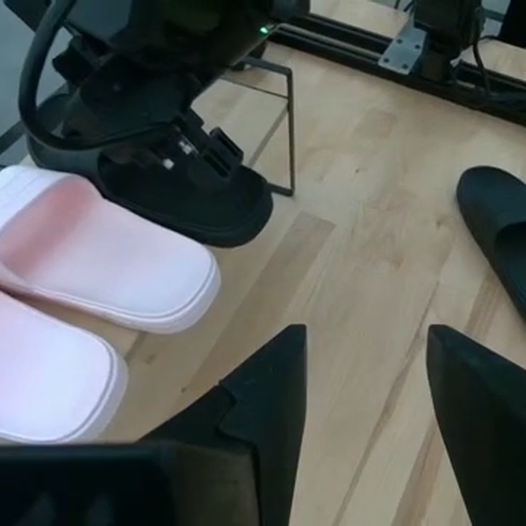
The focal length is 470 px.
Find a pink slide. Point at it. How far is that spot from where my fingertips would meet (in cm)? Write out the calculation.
Where the fingertips would meet: at (373, 350), depth ~ 11.0 cm
Pink slide: at (25, 224), depth ~ 33.2 cm
Ahead = object depth - fingertip depth = 33.2 - 11.0 = 22.2 cm
Right of the fingertips ~ -22.5 cm
Down from the fingertips ~ -5.0 cm
Distance = sqrt(ahead**2 + right**2 + down**2) = sqrt(22.2**2 + (-22.5)**2 + (-5.0)**2) = 32.0 cm
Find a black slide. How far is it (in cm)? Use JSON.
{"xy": [516, 224], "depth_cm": 52.7}
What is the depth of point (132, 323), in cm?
32.5
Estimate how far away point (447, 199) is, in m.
0.619
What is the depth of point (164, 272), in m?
0.343
